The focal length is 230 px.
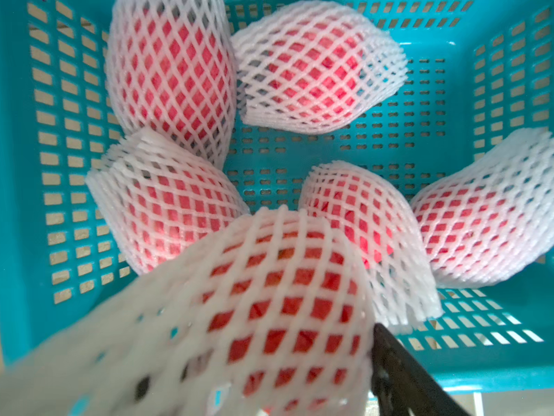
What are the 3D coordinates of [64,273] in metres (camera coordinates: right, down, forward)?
(-0.127, 0.037, 0.147)

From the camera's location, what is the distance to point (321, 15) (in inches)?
5.51

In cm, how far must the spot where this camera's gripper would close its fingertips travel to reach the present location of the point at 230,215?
8.4

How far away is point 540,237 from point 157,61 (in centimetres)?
24.8

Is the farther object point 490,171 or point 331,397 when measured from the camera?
point 490,171

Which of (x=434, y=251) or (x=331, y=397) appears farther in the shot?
(x=434, y=251)

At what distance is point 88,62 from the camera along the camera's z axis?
16.5 centimetres

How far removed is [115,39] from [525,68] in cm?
27.6

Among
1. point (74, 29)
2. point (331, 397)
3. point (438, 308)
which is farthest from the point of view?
point (74, 29)

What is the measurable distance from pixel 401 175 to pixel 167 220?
199mm

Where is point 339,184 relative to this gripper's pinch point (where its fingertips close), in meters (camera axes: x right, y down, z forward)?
(0.037, -0.064, 0.056)

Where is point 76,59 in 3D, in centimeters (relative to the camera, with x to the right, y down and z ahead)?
(-13.1, -9.1, 15.7)

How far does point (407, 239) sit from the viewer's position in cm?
13.5

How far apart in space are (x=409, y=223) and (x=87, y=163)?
21.3 centimetres

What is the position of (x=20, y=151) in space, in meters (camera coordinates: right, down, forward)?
(-0.132, -0.027, 0.126)

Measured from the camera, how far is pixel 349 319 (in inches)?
3.14

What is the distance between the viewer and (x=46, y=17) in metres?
0.141

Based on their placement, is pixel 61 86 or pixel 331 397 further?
pixel 61 86

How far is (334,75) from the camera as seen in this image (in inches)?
5.69

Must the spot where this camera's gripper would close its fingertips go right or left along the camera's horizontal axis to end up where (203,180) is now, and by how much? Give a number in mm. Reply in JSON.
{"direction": "left", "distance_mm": 51}

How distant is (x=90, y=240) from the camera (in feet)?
0.529

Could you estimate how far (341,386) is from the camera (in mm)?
74

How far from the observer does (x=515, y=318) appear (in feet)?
0.494

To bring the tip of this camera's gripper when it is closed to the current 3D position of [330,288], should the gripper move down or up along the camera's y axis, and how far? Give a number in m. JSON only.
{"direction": "up", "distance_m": 0.023}

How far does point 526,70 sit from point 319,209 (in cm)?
17.8

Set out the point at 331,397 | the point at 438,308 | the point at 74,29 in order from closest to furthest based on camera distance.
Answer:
the point at 331,397 < the point at 438,308 < the point at 74,29

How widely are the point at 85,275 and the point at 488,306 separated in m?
0.277
